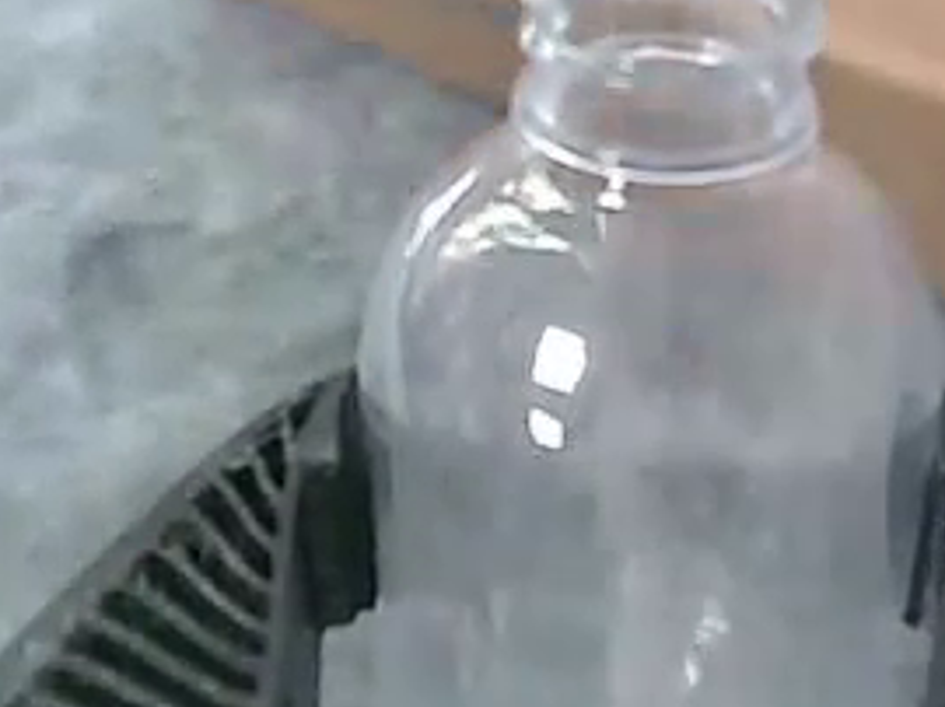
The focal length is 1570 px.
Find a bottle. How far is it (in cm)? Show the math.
Position in the image: (649, 365)
Edges: (378, 445), (917, 452)
Apparent size = √((917 − 378)² + (452 − 445)²) = 539 px
Real size ≈ 4.2 cm
Depth = focal length × real size / apparent size = 1570 × 4.2 / 539 = 12.2 cm
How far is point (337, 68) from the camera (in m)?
0.284
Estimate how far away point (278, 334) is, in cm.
25.5
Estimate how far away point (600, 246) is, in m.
0.118
